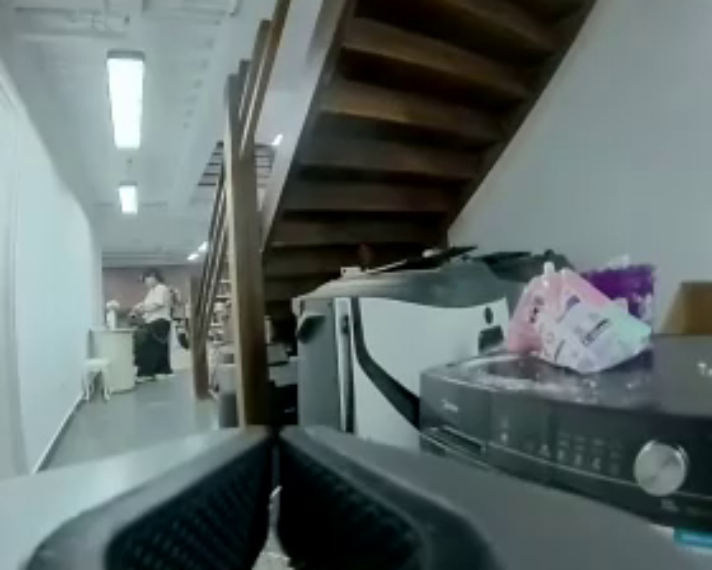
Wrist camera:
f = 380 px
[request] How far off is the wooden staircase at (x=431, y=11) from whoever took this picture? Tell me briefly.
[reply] Relative to the camera, the wooden staircase at (x=431, y=11) sits at a depth of 1.32 m.
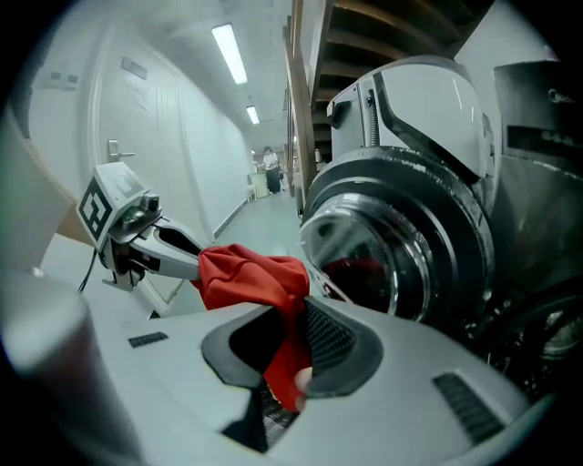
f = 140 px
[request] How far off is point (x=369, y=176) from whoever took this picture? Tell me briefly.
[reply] Relative to the camera, point (x=369, y=176) sits at a depth of 0.19 m.
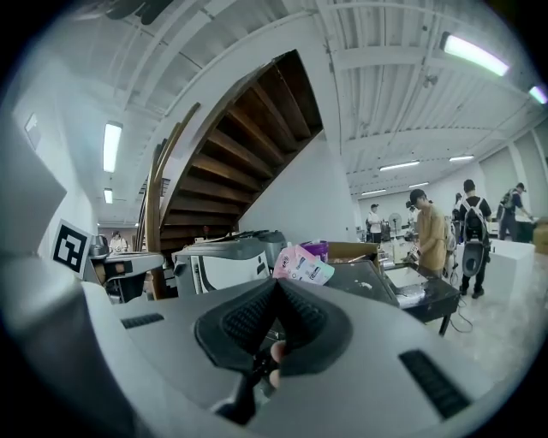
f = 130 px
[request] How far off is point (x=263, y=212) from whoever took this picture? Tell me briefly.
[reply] Relative to the camera, point (x=263, y=212) sits at a depth of 2.02 m.
